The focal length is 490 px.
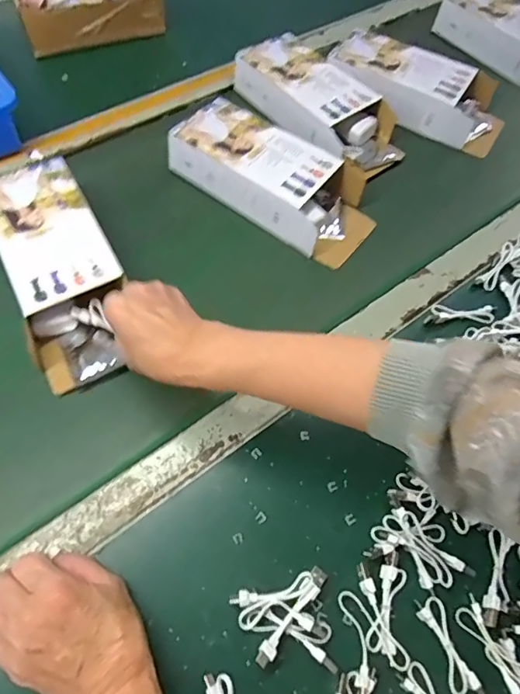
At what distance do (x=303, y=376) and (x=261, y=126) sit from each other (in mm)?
379

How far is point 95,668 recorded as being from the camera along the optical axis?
319mm

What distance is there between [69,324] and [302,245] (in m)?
0.266

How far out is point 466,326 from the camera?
512 mm

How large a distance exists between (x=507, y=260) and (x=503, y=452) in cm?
34.9

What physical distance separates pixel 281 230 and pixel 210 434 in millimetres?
253

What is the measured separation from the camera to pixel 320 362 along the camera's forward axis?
34.9cm

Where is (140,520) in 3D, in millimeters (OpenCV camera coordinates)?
(-99, 145, 407)

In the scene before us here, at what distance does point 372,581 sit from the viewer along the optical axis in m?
0.385

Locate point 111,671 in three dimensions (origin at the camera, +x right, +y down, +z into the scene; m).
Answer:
(-0.097, 0.211, 0.318)

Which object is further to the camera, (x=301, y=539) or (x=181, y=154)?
(x=181, y=154)

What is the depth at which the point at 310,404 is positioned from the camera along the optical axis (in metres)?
0.356

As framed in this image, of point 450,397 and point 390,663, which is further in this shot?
point 390,663

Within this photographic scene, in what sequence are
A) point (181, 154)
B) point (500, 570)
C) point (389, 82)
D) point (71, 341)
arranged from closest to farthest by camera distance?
point (500, 570) < point (71, 341) < point (181, 154) < point (389, 82)

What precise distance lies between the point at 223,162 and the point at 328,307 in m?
0.224

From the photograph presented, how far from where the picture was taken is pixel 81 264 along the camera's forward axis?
0.479m

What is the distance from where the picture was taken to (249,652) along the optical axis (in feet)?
1.188

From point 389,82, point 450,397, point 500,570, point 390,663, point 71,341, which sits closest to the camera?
point 450,397

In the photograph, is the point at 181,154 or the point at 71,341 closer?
the point at 71,341

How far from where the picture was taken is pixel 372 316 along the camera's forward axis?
51.6 cm

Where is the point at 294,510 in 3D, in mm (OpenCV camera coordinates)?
(30, 140, 418)

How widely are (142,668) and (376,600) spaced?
178 mm

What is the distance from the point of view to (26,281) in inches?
18.44
